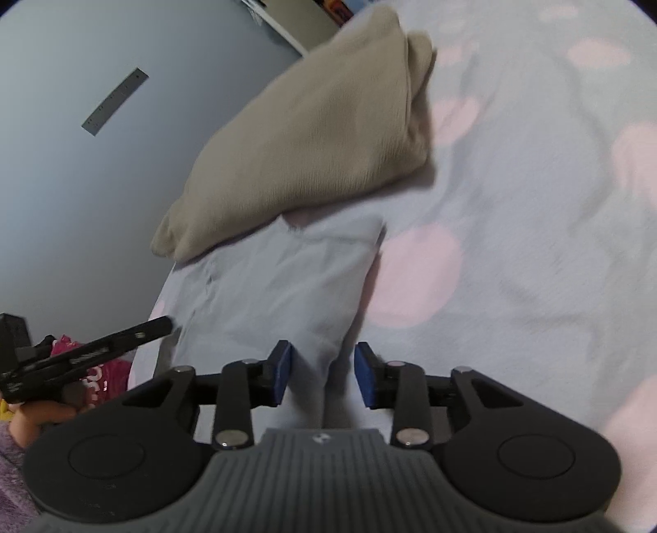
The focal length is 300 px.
The depth of the surface at x=243, y=272 is 0.27 meters.
Between the surface at x=151, y=112 and the surface at x=304, y=275, the nearer to the camera turns out to be the surface at x=304, y=275.
From the lens, the surface at x=269, y=315 is about 0.19 meters away.
The estimated depth of the surface at x=460, y=208 from the camera is 0.18 meters.
The surface at x=577, y=315 lies at roughly 0.10 meters from the camera.
The depth of the surface at x=430, y=226 is 0.19 meters.
The direct distance between the surface at x=151, y=112 and the surface at x=243, y=272 works out to 1.41 meters.
